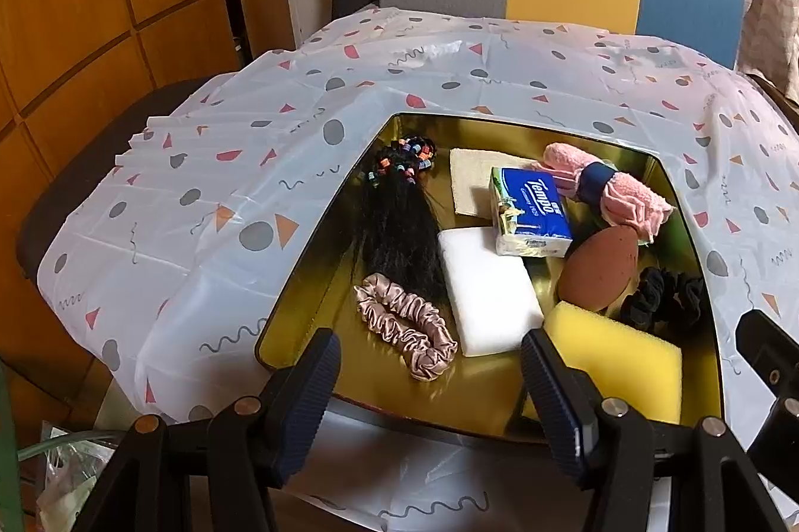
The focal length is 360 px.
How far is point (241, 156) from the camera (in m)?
0.396
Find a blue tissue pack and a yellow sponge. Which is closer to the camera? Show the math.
Blue tissue pack: at (531, 225), depth: about 24.5 cm
Yellow sponge: at (637, 367), depth: about 17.9 cm
Comparison: 17.9 < 24.5
Answer: yellow sponge
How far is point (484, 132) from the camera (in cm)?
34.8
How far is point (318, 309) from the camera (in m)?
0.252
